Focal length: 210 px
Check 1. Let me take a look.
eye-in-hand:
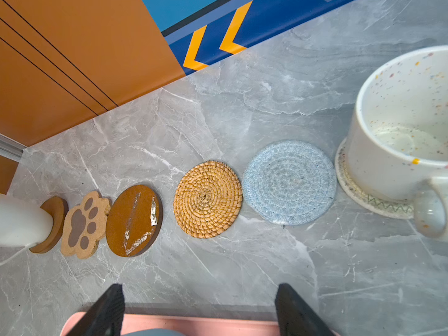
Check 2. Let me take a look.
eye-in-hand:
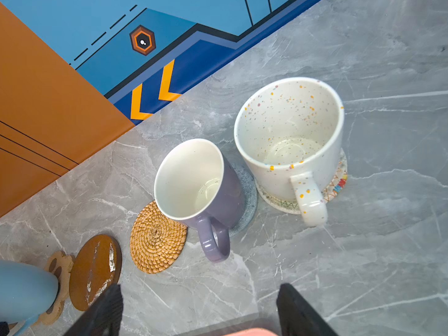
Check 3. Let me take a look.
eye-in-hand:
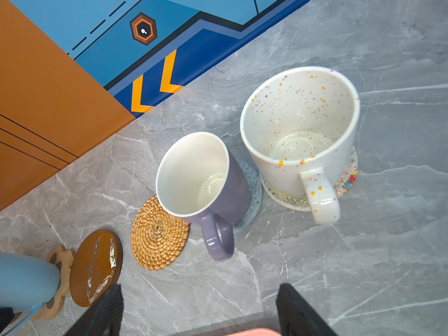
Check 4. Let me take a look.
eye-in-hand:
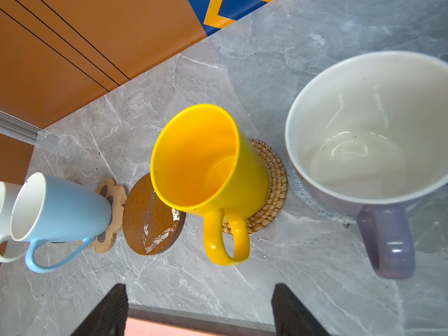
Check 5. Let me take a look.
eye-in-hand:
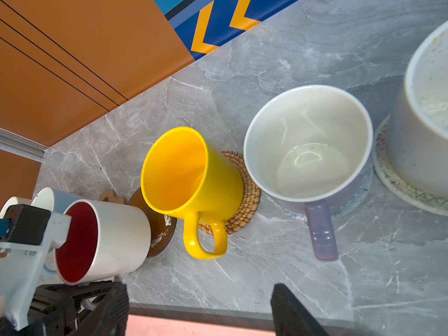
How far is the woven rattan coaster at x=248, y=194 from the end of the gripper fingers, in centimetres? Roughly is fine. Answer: Measured at the fingertips, my distance to the woven rattan coaster at x=248, y=194 is 17 cm.
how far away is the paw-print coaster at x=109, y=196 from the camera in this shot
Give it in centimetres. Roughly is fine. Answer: The estimated depth of the paw-print coaster at x=109, y=196 from the camera is 40 cm.
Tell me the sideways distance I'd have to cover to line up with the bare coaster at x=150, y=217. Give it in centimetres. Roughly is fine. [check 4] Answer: The lateral shift required before the jaws line up with the bare coaster at x=150, y=217 is 7 cm left.
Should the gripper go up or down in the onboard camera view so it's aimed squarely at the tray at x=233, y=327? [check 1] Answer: For the jaws to point directly at the tray at x=233, y=327, the camera frame direction is down.
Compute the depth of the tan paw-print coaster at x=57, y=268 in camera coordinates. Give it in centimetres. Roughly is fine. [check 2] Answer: The estimated depth of the tan paw-print coaster at x=57, y=268 from the camera is 39 cm.
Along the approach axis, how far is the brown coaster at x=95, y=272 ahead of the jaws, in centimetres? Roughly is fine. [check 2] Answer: Ignoring sideways offset, the brown coaster at x=95, y=272 is ahead of the fingertips along the gripper's pointing direction by 18 cm.
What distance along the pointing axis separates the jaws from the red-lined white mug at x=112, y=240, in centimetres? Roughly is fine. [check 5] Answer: The fingertips would draw level with the red-lined white mug at x=112, y=240 after a forward move of 11 cm.
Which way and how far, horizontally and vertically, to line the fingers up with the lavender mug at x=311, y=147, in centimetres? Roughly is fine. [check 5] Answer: Along its own axes, the gripper should go toward the lavender mug at x=311, y=147 by 12 cm right and 1 cm up.
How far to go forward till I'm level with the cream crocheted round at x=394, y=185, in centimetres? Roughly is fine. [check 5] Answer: Looking down the gripper's axis, the fingertips are behind the cream crocheted round at x=394, y=185 by 10 cm.
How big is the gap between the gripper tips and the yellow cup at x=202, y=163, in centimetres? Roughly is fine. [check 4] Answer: From the fingertips, the distance to the yellow cup at x=202, y=163 comes to 15 cm.
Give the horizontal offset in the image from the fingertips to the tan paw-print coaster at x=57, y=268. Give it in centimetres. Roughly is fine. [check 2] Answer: The lateral offset of the tan paw-print coaster at x=57, y=268 from the gripper fingertips is 27 cm left.
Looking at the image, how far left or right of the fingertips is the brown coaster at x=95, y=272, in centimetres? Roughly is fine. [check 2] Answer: With respect to the gripper tips, the lateral displacement of the brown coaster at x=95, y=272 is 17 cm left.
